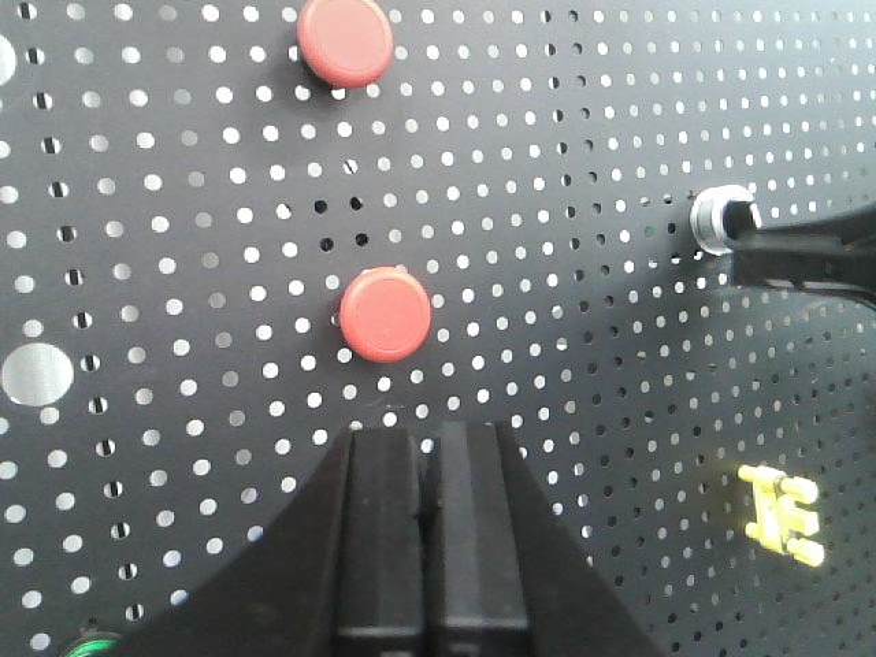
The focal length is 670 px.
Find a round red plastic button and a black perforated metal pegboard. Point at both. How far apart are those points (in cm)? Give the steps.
Round red plastic button: at (385, 312), depth ≈ 27.3 cm
Black perforated metal pegboard: at (575, 123), depth ≈ 33.6 cm
Offset across the image ≈ 12.9 cm
Depth offset = 33.6 − 27.3 = 6.3 cm
Distance = √(offset across the image² + depth offset²) = √(12.9² + 6.3²) = 14.4 cm
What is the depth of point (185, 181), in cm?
26.1
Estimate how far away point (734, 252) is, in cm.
35.5
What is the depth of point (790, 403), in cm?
40.6
